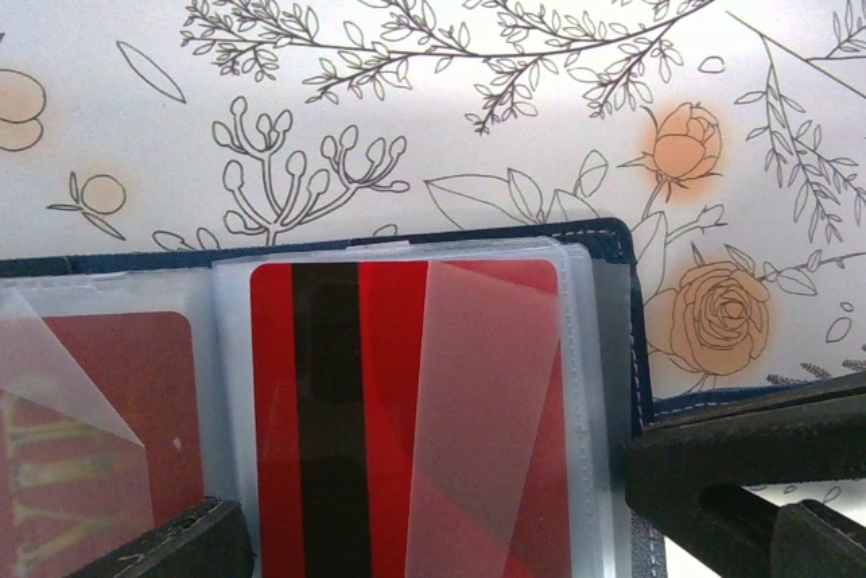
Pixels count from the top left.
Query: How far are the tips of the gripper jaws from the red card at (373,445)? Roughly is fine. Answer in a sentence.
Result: I'd put it at 3 cm.
